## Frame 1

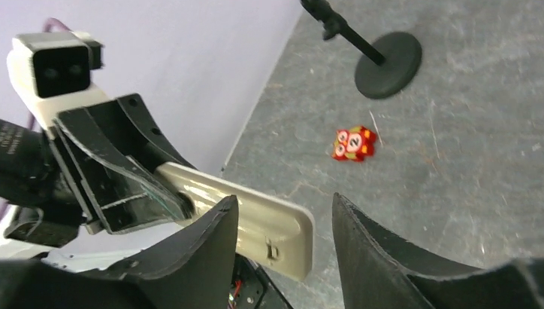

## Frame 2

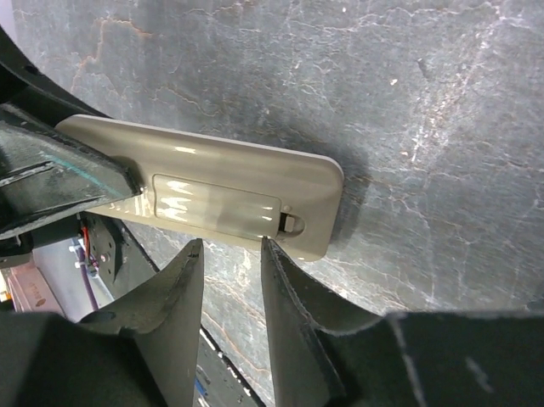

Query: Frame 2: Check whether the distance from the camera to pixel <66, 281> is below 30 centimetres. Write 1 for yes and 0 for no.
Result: 0
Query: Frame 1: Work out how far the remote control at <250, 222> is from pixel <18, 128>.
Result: Pixel <18, 128> lies at a distance from the remote control at <250, 222> of about 24.3 centimetres.
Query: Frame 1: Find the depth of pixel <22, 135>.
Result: From the lens, pixel <22, 135> is about 29.5 centimetres away.
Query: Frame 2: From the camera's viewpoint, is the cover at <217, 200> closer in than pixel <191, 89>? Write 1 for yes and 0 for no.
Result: 1
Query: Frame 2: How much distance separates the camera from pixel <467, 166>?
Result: Looking through the camera, pixel <467, 166> is about 12.7 centimetres away.
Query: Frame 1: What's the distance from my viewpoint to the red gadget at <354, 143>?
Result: Looking through the camera, the red gadget at <354, 143> is about 49.9 centimetres away.
